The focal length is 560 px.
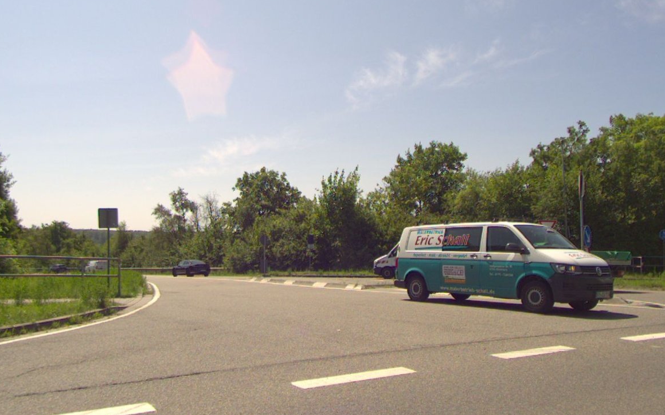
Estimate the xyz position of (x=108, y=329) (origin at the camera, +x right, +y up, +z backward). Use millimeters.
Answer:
(-3438, -1798, -8312)

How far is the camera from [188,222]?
61.9 metres

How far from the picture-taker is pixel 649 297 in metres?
15.6

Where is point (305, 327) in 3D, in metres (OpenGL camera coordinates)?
(-0.42, -1.79, -8.71)

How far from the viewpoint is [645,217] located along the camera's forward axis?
121 ft

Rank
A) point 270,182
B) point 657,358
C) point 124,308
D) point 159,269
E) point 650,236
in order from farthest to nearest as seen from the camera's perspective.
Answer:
point 159,269 > point 270,182 > point 650,236 > point 124,308 > point 657,358

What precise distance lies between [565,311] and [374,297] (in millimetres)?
4365

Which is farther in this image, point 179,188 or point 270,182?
point 179,188

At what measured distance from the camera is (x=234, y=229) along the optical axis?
174 feet

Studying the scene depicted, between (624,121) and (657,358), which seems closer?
(657,358)

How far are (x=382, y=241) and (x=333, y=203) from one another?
4.86 metres

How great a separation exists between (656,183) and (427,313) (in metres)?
33.6

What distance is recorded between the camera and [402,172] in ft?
149

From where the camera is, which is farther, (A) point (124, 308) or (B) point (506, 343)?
(A) point (124, 308)

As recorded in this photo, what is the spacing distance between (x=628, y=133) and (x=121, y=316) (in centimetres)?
4198

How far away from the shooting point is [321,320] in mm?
9659

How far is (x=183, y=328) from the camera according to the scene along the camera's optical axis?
8571 mm

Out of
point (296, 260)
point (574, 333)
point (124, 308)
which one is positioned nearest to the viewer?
point (574, 333)

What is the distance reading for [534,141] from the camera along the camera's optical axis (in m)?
46.2

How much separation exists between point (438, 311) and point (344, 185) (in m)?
30.8

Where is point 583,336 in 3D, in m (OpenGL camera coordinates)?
(3.68, -1.84, -8.69)

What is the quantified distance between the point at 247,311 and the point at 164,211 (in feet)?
203

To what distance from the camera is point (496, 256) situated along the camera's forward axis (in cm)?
1290
